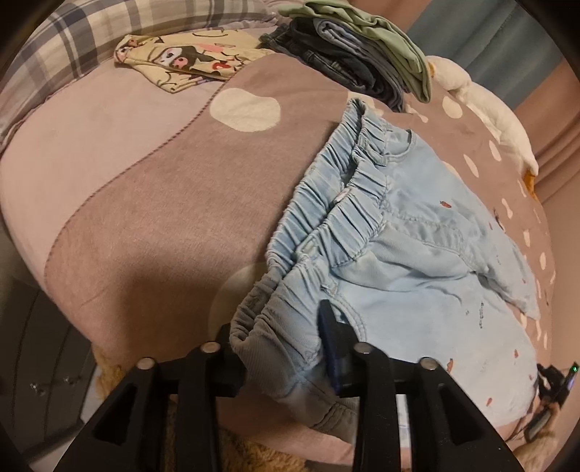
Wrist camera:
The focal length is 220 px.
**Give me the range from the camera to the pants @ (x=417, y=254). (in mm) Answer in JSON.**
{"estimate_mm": 144}

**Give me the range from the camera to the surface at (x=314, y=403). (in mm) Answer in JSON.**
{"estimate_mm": 81}

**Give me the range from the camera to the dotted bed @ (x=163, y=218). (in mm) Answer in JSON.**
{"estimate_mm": 117}

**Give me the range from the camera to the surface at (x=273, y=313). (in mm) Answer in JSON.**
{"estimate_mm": 89}

